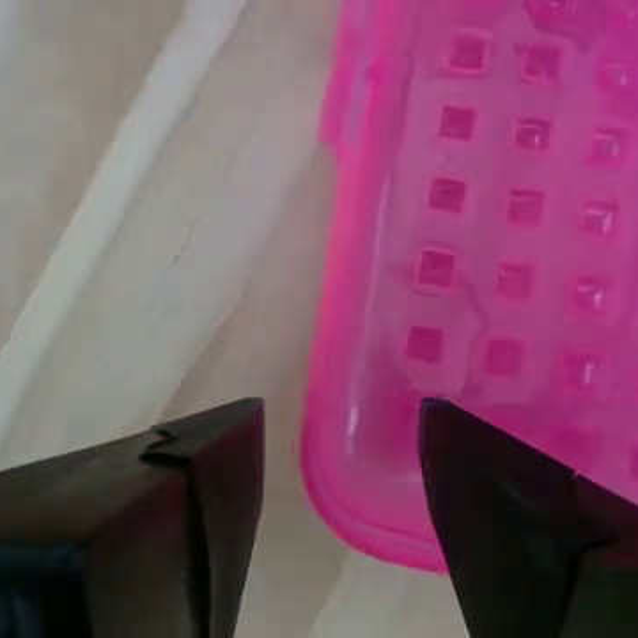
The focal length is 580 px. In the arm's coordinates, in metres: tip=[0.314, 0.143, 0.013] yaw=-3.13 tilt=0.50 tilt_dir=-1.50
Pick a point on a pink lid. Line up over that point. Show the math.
Pink lid: pixel (585, 250)
Where the gripper would land: (319, 423)
Error right in the image ≈ 0.059 m
Error up in the image ≈ 0.037 m
Image right, in the arm's axes = (cos(yaw), sin(yaw)) = (cos(-3.13), sin(-3.13)) = (-1.000, -0.012)
Image up, in the arm's axes = (-sin(yaw), cos(yaw)) = (0.012, -1.000)
Move = error right * image right + error up * image up = 0.059 * (-1.000, -0.012) + 0.037 * (0.012, -1.000) = (-0.059, -0.038) m
New position = tip + move = (0.314, 0.143) + (-0.059, -0.038) = (0.255, 0.105) m
Distance to move = sqrt((-0.059)^2 + (-0.038)^2) = 0.070 m
Already lined up (within 0.02 m)? 0.070 >= 0.02, so no
